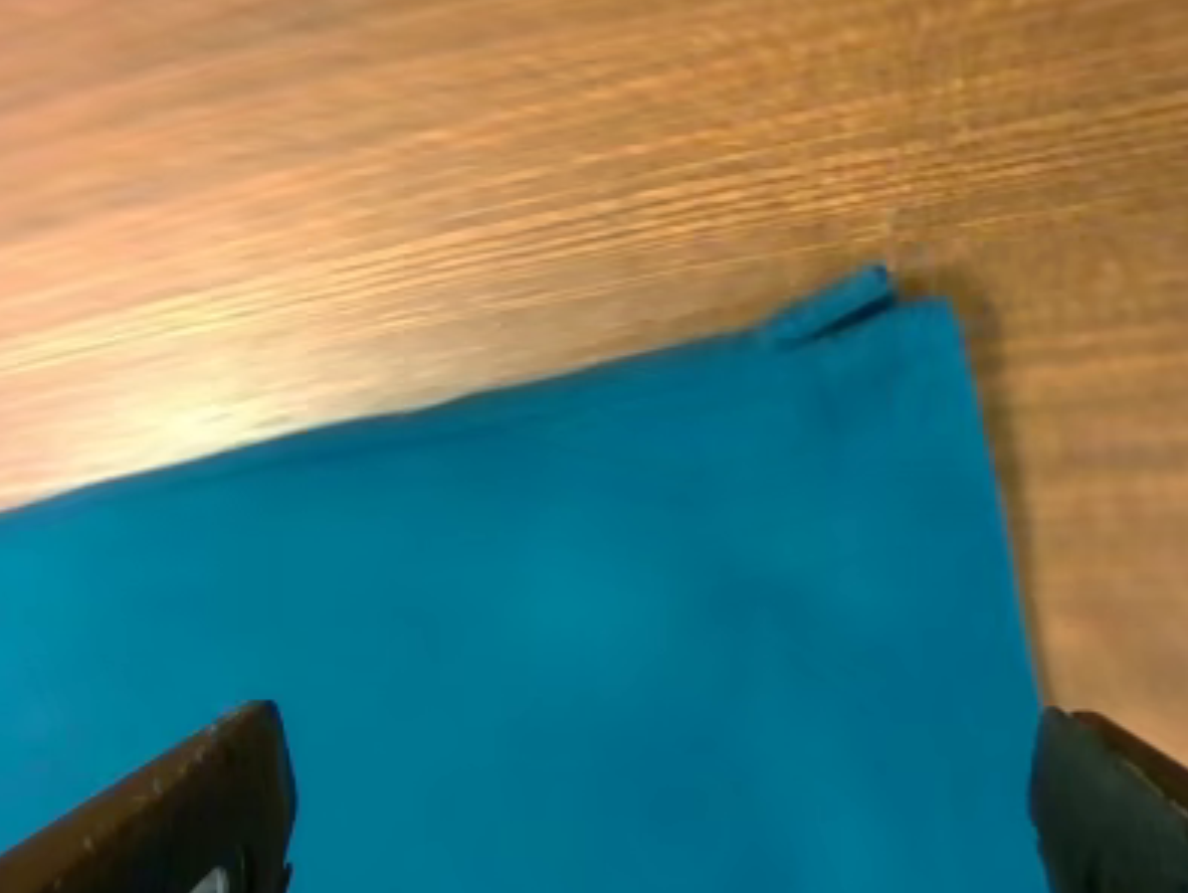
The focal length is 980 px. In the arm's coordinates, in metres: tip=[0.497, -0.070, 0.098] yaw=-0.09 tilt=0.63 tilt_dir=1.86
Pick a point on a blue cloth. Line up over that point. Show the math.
Blue cloth: pixel (610, 595)
Where the gripper would land: (828, 642)
Offset right in the picture ≈ -0.048 m
Offset up in the picture ≈ 0.009 m
Picture right, in the arm's axes = (cos(yaw), sin(yaw)) = (cos(-0.09), sin(-0.09)) = (0.996, -0.090)
Picture up, in the arm's axes = (-sin(yaw), cos(yaw)) = (0.090, 0.996)
Move = offset right * picture right + offset up * picture up = -0.048 * (0.996, -0.090) + 0.009 * (0.090, 0.996) = (-0.047, 0.013) m
New position = tip + move = (0.497, -0.070) + (-0.047, 0.013) = (0.450, -0.057) m
Length of the move = sqrt((-0.047)^2 + 0.013^2) = 0.049 m
Lined up before moving (within 0.02 m)? 0.049 >= 0.02, so no
